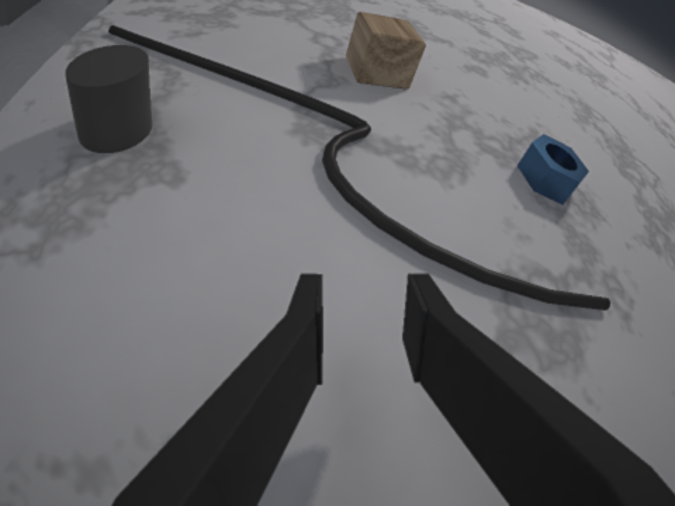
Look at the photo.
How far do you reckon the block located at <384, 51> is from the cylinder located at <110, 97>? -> 6.5 in or so.
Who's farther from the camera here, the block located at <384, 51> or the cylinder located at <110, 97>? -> The block is deeper.
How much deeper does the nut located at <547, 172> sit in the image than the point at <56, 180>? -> It's 2.4 in deeper.
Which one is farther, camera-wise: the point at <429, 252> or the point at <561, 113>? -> The point at <561, 113> is further away.
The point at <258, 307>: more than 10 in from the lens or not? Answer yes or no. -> no
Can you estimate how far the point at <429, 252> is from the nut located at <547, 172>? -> Roughly 4.1 in.
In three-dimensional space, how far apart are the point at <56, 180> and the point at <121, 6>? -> They're about 8.4 in apart.
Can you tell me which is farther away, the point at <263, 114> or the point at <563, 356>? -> The point at <263, 114> is the more distant one.
